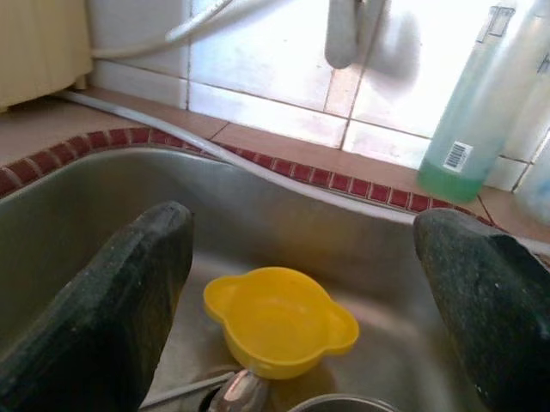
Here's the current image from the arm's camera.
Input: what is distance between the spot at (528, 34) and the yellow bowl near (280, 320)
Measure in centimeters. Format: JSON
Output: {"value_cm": 31.2}
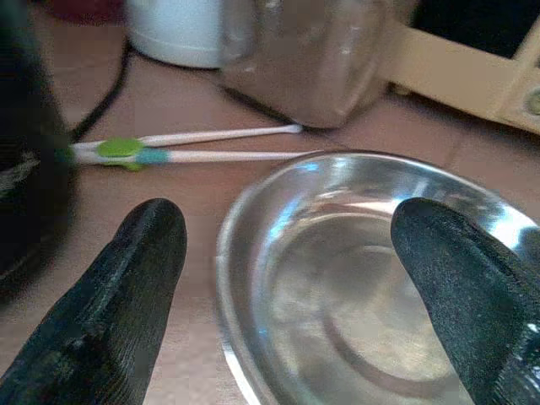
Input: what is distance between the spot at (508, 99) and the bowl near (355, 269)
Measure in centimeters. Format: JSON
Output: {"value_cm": 19.4}
